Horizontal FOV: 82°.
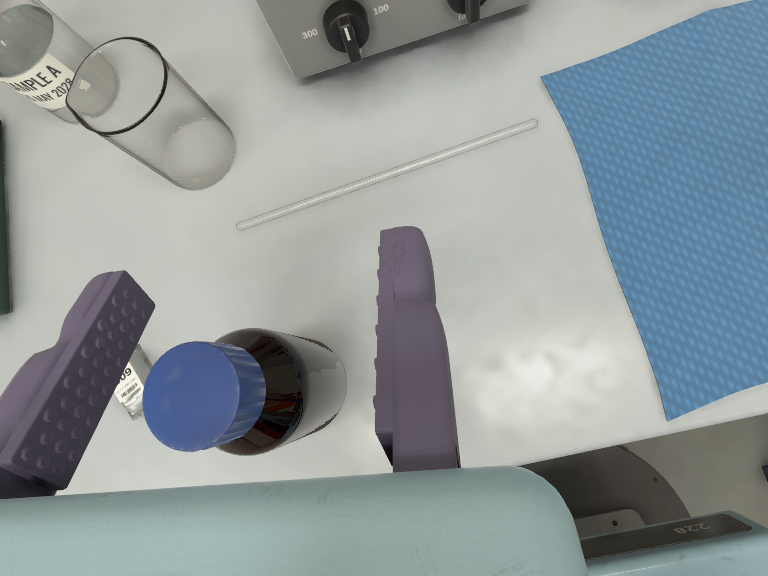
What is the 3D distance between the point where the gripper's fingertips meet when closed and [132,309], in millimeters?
73

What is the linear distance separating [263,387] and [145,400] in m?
0.051

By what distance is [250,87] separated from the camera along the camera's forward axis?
386mm

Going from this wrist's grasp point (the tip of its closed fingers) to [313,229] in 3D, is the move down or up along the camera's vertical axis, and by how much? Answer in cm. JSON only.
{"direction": "up", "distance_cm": 3.7}

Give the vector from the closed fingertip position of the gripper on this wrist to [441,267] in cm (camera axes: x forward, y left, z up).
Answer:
(21.0, -4.3, 0.6)

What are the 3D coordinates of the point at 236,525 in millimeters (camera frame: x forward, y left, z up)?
(55, 18, -30)

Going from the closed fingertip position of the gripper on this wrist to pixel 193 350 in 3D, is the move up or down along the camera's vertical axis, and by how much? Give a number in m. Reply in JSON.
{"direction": "down", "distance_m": 0.037}

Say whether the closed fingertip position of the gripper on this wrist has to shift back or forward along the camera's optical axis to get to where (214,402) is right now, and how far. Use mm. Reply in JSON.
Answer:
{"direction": "forward", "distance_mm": 72}

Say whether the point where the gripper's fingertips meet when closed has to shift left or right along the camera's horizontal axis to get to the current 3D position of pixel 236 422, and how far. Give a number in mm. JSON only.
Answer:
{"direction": "left", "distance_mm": 63}

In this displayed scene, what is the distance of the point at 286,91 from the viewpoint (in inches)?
14.94

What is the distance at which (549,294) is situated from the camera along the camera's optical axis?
31.2 cm

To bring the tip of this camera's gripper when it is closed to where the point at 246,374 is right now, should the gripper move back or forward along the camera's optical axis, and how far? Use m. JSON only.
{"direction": "forward", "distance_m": 0.081}

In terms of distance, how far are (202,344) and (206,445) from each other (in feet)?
0.141

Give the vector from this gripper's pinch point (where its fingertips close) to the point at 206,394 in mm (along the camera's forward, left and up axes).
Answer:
(73, 77, -56)

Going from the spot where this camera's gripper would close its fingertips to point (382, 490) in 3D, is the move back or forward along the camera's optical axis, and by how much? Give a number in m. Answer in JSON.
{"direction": "back", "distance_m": 0.063}

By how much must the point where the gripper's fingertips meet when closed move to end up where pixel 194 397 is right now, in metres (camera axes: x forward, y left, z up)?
(0.074, 0.082, -0.057)

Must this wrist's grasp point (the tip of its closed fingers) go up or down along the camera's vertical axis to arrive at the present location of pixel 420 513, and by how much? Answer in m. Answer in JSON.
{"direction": "down", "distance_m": 0.036}

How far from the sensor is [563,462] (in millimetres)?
877

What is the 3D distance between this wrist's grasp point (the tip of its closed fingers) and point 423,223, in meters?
0.224
